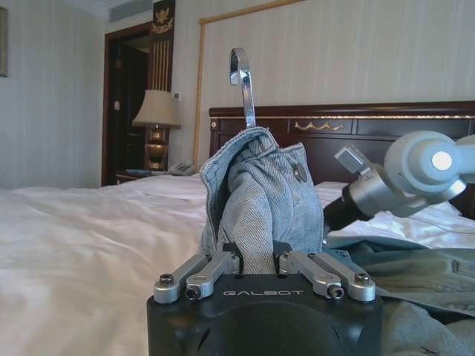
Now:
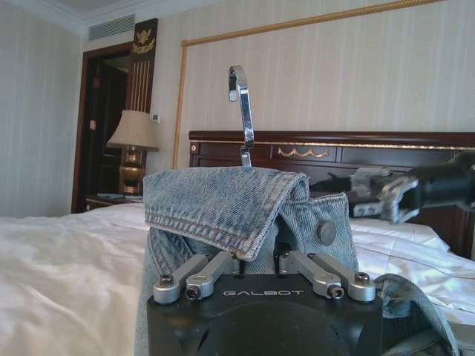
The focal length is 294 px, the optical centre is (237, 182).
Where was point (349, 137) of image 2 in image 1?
[365, 109]
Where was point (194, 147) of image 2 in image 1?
[214, 124]
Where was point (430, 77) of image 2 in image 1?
[449, 45]
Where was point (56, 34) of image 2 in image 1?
[79, 17]
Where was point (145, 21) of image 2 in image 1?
[163, 0]
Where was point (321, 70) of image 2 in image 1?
[338, 43]
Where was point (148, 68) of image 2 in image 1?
[168, 48]
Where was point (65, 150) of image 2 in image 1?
[93, 130]
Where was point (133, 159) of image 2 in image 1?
[157, 136]
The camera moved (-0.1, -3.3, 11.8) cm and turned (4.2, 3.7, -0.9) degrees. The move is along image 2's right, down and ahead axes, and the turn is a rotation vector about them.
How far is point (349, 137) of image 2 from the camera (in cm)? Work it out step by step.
Match in image 1: (365, 109)
Lens distortion: small
Corrected for the turn = (365, 109) rotated by (-4.2, -3.7, 0.9) degrees = (342, 135)
Shift in x = 342 − 349 = -7 px, too small to triangulate
Depth ≈ 178.2 cm
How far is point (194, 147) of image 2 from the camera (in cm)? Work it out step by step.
Match in image 1: (214, 124)
Lens distortion: small
Corrected for the turn = (214, 124) rotated by (-4.2, -3.7, 0.9) degrees = (196, 145)
Shift in x = 196 − 194 = 2 px, too small to triangulate
Depth ≈ 237.2 cm
